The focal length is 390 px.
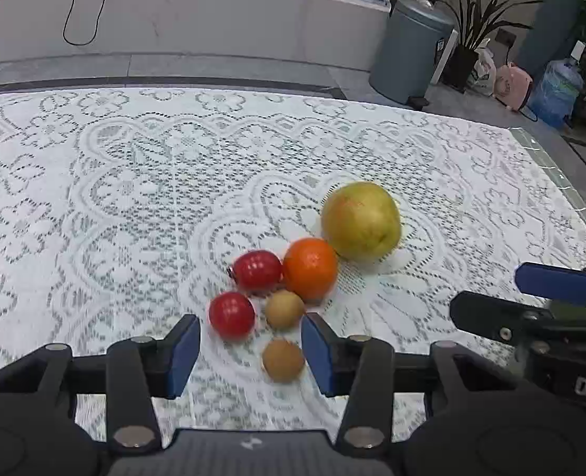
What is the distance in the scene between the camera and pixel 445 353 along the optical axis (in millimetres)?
98

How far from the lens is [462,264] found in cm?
36.8

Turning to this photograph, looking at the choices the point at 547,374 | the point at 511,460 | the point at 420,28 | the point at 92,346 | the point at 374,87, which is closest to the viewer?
the point at 511,460

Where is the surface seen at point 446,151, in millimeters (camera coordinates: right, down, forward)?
(214, -117, 506)

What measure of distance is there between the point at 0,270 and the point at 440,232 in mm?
407

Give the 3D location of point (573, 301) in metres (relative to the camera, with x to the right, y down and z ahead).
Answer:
(0.158, 0.036, 0.176)

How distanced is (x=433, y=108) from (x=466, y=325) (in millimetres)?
1633

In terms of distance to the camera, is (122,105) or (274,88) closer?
(122,105)

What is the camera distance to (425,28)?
1.260 metres

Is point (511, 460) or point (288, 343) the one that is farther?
point (288, 343)

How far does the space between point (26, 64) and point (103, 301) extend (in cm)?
141.0

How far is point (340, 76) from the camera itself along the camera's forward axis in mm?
1545

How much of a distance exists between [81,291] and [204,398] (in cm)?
11.8

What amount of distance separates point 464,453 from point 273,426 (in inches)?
7.84

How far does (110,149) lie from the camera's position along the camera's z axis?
0.350m

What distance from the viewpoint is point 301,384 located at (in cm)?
25.3

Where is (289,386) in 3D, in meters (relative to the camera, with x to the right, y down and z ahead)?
(-0.001, 0.099, 0.250)

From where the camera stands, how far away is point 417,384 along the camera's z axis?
9.9 centimetres

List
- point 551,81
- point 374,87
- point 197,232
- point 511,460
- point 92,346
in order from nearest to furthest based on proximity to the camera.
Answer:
1. point 511,460
2. point 92,346
3. point 197,232
4. point 374,87
5. point 551,81

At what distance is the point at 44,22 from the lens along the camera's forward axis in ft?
3.490

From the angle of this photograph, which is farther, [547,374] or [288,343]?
[288,343]

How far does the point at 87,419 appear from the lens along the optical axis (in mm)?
197

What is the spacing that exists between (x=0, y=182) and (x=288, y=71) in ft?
4.431
